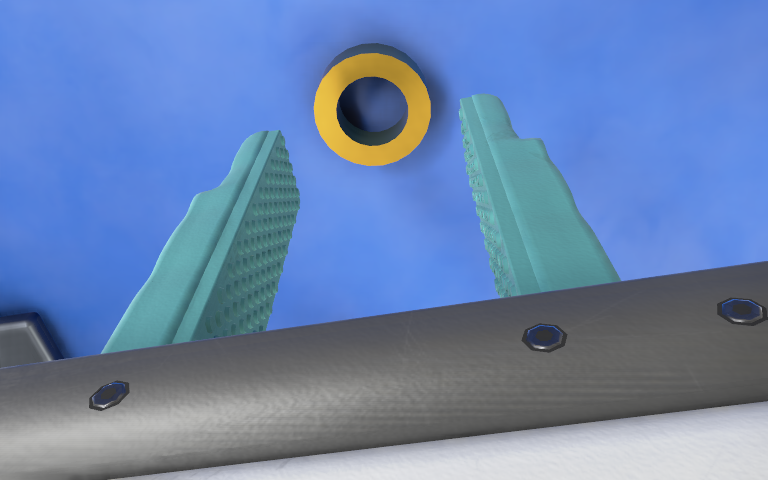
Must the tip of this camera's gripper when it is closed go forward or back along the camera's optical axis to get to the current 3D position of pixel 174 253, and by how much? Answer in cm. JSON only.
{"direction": "back", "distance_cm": 5.9}

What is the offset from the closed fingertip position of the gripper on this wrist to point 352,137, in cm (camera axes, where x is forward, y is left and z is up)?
(4.9, 0.9, 1.2)

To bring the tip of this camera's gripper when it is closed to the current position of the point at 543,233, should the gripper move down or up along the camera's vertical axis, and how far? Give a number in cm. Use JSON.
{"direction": "down", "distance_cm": 2.5}

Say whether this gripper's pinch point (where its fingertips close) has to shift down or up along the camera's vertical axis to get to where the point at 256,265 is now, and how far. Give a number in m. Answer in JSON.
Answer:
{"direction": "down", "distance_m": 0.031}

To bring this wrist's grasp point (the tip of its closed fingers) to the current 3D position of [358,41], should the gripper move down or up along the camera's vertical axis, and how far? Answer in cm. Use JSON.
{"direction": "up", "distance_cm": 4.6}

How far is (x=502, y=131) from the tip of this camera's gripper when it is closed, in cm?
4.7

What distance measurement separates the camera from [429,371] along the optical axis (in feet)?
0.221

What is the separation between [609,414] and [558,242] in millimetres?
46

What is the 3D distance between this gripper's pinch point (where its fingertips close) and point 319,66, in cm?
6.5

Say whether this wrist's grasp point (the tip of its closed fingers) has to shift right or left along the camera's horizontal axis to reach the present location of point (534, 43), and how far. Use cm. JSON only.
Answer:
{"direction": "right", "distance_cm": 5.6}

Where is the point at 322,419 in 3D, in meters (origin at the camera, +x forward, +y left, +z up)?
(0.064, 0.006, -0.018)

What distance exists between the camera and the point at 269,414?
0.217 ft

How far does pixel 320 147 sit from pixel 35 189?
0.120m

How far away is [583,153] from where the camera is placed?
0.815 feet

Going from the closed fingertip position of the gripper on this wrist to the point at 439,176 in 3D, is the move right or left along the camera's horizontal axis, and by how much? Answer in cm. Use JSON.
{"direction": "right", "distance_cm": 2.5}

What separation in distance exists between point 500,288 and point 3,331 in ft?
0.837

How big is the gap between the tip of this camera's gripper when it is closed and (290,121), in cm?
7.1

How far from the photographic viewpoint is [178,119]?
0.796 feet

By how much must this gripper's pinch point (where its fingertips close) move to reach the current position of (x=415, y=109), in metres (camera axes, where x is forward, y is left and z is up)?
(0.041, -0.013, 0.021)

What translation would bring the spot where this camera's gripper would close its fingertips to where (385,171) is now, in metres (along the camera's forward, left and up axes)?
(0.069, -0.003, 0.002)
